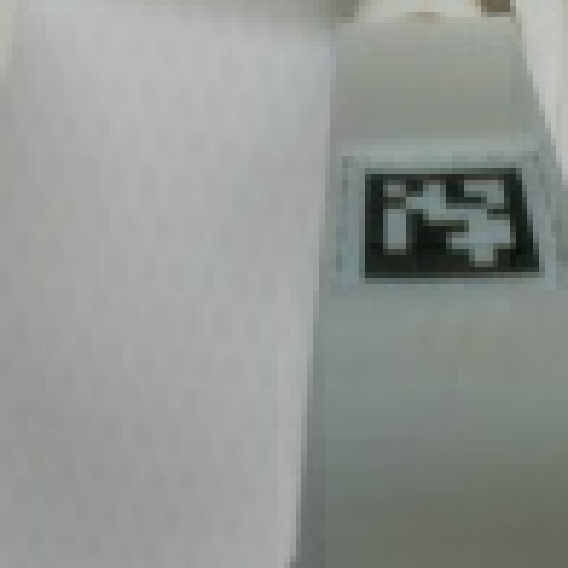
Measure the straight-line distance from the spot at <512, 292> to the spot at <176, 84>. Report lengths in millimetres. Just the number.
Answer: 122
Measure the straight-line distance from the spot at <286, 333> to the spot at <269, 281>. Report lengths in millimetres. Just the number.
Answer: 8
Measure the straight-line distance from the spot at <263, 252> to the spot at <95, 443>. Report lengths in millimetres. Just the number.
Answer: 47
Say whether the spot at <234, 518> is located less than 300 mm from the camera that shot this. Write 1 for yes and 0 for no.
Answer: 1
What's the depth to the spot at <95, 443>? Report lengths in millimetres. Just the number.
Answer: 222
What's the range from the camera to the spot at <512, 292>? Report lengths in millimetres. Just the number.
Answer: 94
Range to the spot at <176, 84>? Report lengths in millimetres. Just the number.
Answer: 204
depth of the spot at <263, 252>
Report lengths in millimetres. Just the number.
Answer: 208
